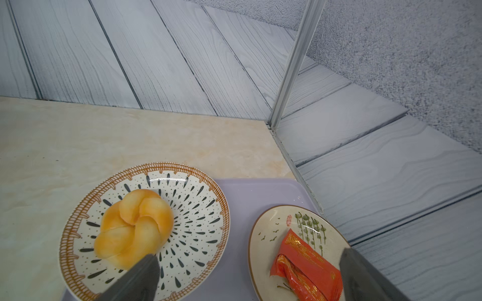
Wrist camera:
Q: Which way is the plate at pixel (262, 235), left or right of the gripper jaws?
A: right
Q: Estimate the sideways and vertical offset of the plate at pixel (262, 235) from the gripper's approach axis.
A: 32 mm right, 130 mm down
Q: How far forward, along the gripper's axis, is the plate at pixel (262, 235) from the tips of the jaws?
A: about 129 mm
